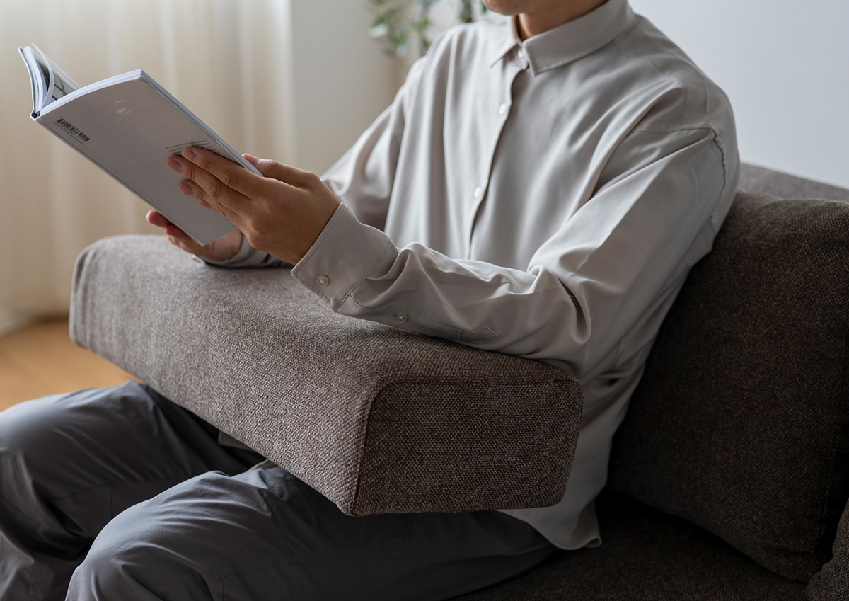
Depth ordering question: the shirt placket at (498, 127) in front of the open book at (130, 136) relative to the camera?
No
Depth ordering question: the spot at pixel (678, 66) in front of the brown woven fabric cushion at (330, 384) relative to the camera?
No
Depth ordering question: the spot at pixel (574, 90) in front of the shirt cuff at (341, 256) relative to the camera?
No
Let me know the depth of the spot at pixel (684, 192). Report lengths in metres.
Approximately 1.231 m.
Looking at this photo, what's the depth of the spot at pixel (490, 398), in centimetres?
Looks like 111.4 cm.
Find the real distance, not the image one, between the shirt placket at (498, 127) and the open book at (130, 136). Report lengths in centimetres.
Close to 45.5 cm.
